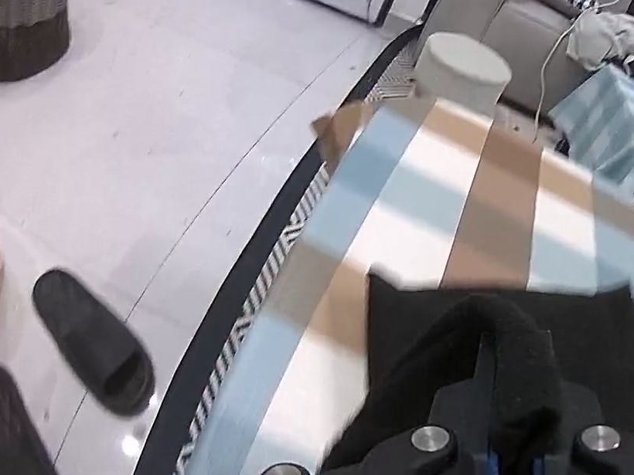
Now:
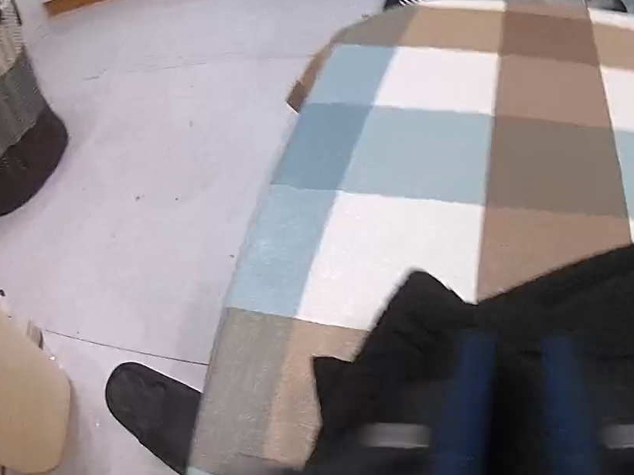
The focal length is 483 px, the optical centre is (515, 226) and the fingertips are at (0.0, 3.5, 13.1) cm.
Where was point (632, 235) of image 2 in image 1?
[527, 285]
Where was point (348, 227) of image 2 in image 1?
[375, 228]
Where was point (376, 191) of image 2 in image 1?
[393, 214]
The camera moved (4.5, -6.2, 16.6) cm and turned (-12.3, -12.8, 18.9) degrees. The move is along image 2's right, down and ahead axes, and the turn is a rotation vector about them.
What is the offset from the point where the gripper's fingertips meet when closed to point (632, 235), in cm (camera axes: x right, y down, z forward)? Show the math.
Match in image 1: (527, 285)
Lens distortion: small
With the camera's turn undone = (527, 285) rotated by (12.3, 12.8, -18.9) degrees = (638, 157)
Shift in y = 157 − 235 = -78 px
Pixels from centre = 157 − 226 = -69 px
Depth = (focal length × move down − pixels from centre × move ahead) / shift = (483 × (-6.2) − (-69) × 16.6) / (-78) = (-2994.6 − (-1145.4)) / (-78) = -1849.2 / (-78) = 23.7 cm
Right of the camera = (x − centre x) × depth / focal length = (632 − 515) × 23.7 / 483 = 5.7 cm
Down from the camera = (y − centre y) × depth / focal length = (235 − 226) × 23.7 / 483 = 0.4 cm
Offset = (right, down, depth) − fingertips = (5.7, 0.4, 23.7) − (0.0, 3.5, 13.1) = (5.7, -3.1, 10.6) cm
If I closed now, would that point be between the fingertips? no
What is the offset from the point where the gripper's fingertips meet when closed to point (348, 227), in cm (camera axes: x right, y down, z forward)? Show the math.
Match in image 1: (375, 228)
Lens distortion: small
With the camera's turn undone = (375, 228) rotated by (12.3, 12.8, -18.9) degrees = (475, 153)
Shift in x = 475 − 348 = 127 px
Pixels from centre = 475 − 515 = -40 px
Depth = (focal length × move right − pixels from centre × move ahead) / shift = (483 × 4.5 − (-40) × 16.6) / 127 = (2173.5 − (-664)) / 127 = 2837.5 / 127 = 22.3 cm
Right of the camera ≈ -8.0 cm
Down from the camera ≈ 0.0 cm
Offset = (right, down, depth) − fingertips = (-8.0, 0.0, 22.3) − (0.0, 3.5, 13.1) = (-8.0, -3.5, 9.2) cm
If I closed now, would that point be between the fingertips? no
